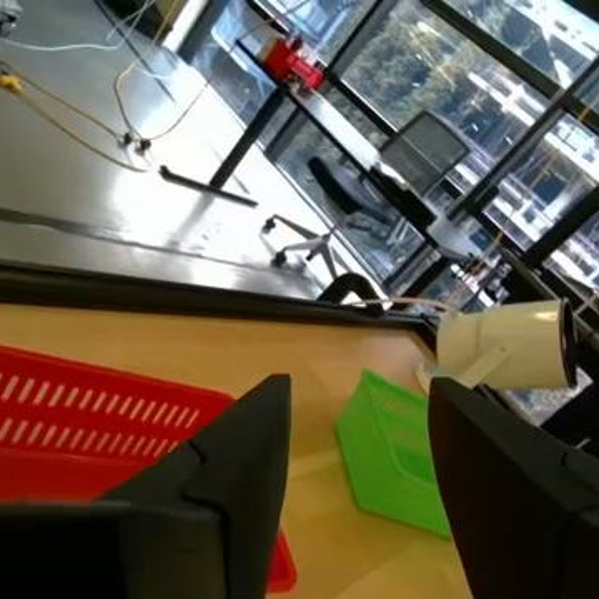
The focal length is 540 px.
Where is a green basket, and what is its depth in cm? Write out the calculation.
Position in the image: (381, 425)
Edges: (374, 374), (401, 522)
Apparent size = sqrt((401 - 374)**2 + (522 - 374)**2) = 150 px
Actual size ~ 12.0 cm
Depth = focal length * actual size / apparent size = 540 * 12.0 / 150 = 43.2 cm
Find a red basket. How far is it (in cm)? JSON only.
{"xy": [49, 425], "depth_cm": 26.3}
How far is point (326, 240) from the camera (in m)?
3.262
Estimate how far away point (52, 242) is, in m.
1.867
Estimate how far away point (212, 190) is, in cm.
317.8
